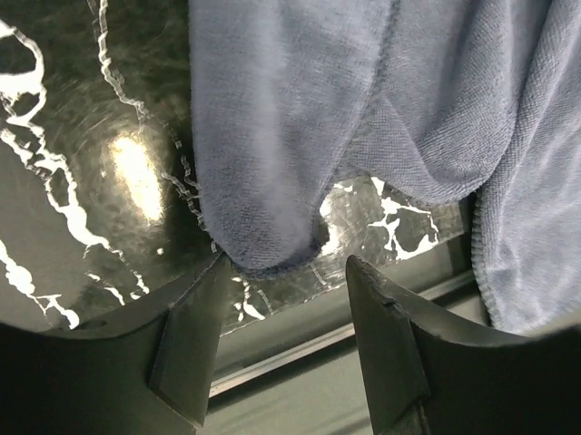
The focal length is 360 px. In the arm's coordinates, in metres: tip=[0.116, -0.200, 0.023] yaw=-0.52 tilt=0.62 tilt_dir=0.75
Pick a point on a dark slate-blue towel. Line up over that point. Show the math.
Dark slate-blue towel: at (448, 99)
Where the gripper would land: (287, 266)
Offset right in the picture ≈ 0.071 m
Offset up in the picture ≈ 0.068 m
Picture right, in the arm's axes = (cos(yaw), sin(yaw)) = (cos(-0.52), sin(-0.52)) = (0.868, -0.497)
Picture up, in the arm's axes = (-sin(yaw), cos(yaw)) = (0.497, 0.868)
Move = offset right × picture right + offset up × picture up = 0.071 × (0.868, -0.497) + 0.068 × (0.497, 0.868) = (0.095, 0.024) m
Target = tip + move = (0.116, -0.200) + (0.095, 0.024) = (0.211, -0.176) m
Length of the move = √(0.095² + 0.024²) = 0.098 m
Lined up before the move (within 0.02 m)? 0.098 ≥ 0.02, so no
